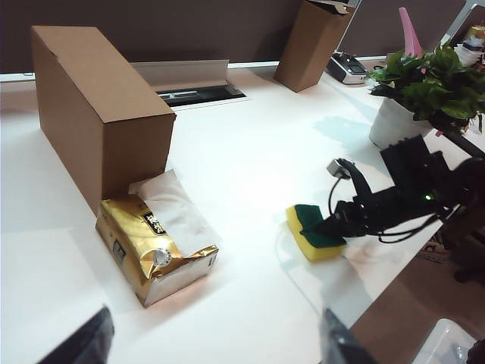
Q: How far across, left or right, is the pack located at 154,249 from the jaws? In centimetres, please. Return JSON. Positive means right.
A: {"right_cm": -10.4}
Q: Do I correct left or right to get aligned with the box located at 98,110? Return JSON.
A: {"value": "left"}
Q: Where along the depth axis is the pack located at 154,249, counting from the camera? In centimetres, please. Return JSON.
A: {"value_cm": 40.7}
